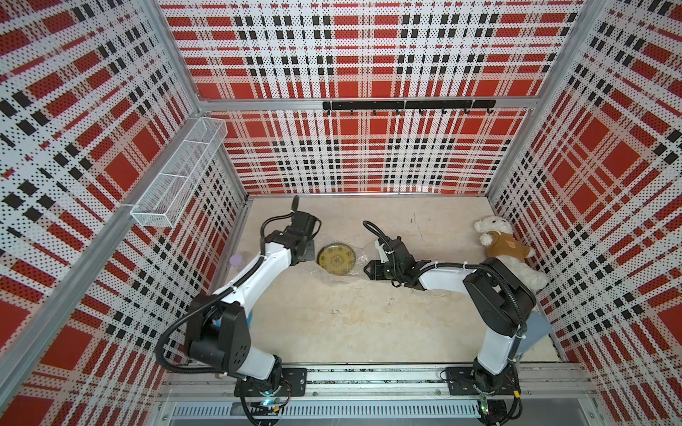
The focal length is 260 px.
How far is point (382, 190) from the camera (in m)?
1.279
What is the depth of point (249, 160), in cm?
112.3
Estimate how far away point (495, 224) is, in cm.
101.8
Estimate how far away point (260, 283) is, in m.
0.505
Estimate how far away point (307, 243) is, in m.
0.796
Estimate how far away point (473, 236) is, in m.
1.084
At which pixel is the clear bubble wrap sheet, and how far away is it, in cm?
(340, 304), 90.3 cm
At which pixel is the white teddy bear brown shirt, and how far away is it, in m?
(496, 233), 0.978 m
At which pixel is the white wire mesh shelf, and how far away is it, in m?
(189, 160), 0.815 m
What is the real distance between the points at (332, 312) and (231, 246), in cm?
53.2
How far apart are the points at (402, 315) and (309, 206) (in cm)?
63.4
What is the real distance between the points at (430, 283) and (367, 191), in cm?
72.0
